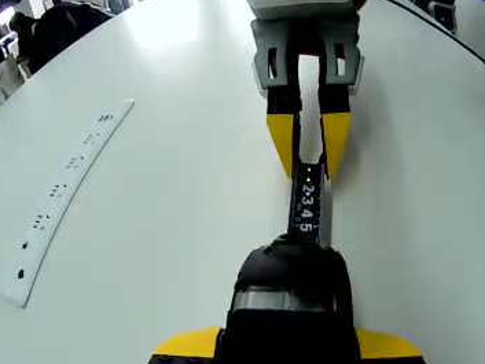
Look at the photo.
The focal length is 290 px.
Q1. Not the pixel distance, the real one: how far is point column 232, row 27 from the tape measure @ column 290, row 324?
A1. around 59.5 centimeters

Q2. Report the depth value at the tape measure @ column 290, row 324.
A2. around 8.0 centimeters

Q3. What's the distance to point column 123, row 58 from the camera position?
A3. around 54.5 centimeters

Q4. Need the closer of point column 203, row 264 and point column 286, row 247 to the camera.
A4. point column 286, row 247

